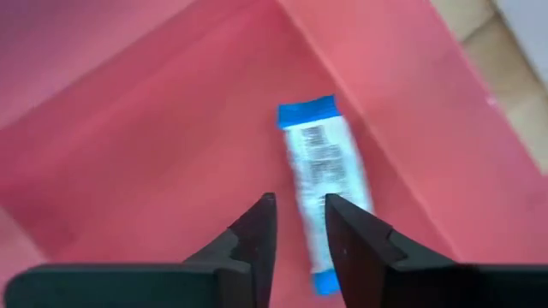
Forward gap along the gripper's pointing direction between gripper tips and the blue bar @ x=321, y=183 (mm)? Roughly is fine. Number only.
22
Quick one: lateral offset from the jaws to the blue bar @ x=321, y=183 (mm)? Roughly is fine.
11 right
